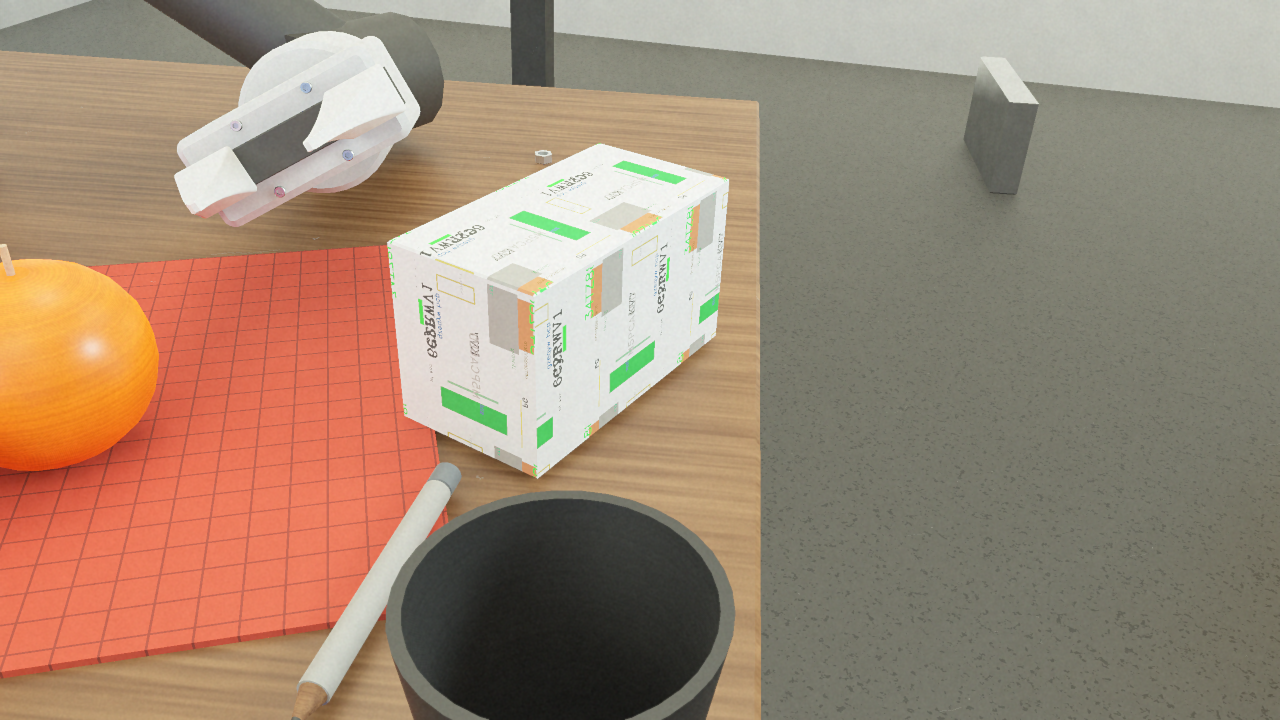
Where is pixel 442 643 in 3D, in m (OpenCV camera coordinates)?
(-0.044, 0.063, 0.232)

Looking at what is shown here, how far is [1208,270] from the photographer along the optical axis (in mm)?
2058

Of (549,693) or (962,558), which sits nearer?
(549,693)

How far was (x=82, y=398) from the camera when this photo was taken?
1.084ft

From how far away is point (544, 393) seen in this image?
13.73 inches

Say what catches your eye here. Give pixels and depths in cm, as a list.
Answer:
- pen (373,594): 30.1 cm

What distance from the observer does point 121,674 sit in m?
0.29

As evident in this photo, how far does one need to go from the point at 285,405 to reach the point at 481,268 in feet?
0.37

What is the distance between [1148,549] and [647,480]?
119.0 centimetres

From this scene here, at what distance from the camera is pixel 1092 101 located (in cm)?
298.2

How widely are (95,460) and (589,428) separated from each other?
173 mm

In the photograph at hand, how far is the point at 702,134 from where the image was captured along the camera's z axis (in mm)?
680

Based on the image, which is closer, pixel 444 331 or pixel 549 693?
pixel 549 693

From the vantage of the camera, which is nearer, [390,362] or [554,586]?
[554,586]

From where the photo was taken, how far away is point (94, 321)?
0.34 metres

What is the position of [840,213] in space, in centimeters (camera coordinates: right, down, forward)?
(43.0, -31.4, 223.0)

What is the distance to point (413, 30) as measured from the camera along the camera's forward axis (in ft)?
1.98

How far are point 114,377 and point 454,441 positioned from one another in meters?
0.12
